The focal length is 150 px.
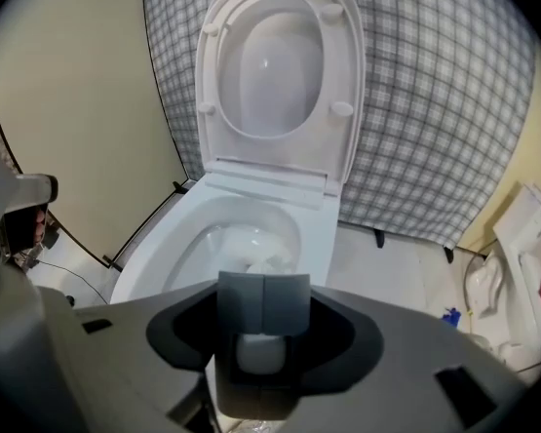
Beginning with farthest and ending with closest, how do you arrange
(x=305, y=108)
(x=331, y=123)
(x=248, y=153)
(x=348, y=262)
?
(x=348, y=262) > (x=248, y=153) > (x=305, y=108) > (x=331, y=123)

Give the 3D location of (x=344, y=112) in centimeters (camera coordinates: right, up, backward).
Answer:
(13.6, 18.3, -21.6)

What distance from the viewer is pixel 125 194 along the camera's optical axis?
2.130 ft

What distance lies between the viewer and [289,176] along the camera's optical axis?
13.32 inches

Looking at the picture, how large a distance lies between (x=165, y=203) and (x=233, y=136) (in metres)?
0.939

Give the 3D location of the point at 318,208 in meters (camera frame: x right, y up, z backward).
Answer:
(0.102, 0.017, -0.306)

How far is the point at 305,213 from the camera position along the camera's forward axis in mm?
305

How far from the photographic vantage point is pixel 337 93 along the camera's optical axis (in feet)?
0.671

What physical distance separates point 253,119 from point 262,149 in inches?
3.68

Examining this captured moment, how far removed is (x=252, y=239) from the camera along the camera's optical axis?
42.5cm

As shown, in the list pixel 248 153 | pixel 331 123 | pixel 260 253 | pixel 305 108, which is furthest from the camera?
pixel 260 253

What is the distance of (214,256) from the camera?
0.402 m

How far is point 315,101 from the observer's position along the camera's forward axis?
0.263 metres

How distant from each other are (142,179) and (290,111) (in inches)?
38.81

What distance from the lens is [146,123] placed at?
64.1 centimetres

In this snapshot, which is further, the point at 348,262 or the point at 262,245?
the point at 348,262

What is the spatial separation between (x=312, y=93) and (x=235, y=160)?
0.249 metres

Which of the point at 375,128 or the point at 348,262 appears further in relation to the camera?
the point at 348,262

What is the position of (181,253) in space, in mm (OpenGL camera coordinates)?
(-208, -88, -308)

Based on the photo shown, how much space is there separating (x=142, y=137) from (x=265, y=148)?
91.3 centimetres

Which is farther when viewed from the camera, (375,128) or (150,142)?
(150,142)

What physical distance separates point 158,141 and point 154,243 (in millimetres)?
916

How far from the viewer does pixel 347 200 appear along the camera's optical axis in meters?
0.674
